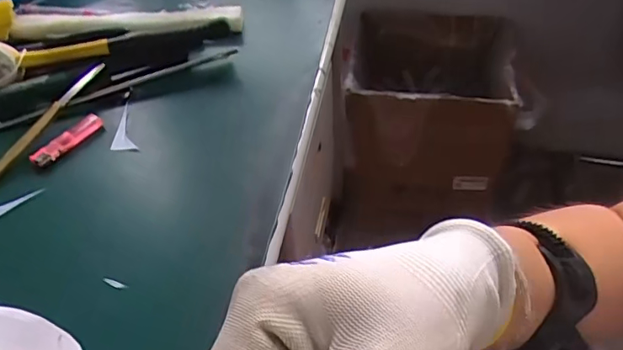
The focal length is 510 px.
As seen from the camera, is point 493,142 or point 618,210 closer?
point 618,210

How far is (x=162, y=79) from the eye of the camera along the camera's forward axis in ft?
1.961

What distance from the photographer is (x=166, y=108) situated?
1.882 ft

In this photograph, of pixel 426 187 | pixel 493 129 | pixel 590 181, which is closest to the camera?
pixel 493 129

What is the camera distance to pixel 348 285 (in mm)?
165

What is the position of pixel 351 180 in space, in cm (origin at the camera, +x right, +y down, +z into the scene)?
(9.5, 1.3, 121.9)

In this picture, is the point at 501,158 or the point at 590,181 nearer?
the point at 501,158

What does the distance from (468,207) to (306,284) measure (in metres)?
1.318

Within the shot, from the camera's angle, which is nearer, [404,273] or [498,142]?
[404,273]

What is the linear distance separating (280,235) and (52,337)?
0.192m

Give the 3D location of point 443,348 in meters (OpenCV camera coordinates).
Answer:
(0.040, 0.053, 0.156)

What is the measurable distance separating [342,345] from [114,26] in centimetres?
62.8

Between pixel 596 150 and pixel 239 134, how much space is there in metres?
1.476

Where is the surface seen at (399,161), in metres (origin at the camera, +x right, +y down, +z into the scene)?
(0.204, -0.030, 1.188)

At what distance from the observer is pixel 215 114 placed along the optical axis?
572mm

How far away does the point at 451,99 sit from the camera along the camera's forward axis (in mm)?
1076

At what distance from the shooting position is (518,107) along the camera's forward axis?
3.574ft

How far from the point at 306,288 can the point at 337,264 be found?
1.6 cm

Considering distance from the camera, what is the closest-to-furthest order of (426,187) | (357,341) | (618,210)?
(357,341)
(618,210)
(426,187)

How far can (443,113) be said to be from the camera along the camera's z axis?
3.633ft

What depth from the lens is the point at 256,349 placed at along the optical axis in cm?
15.1

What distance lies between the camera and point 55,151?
1.693 feet

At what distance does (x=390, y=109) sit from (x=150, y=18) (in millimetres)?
563
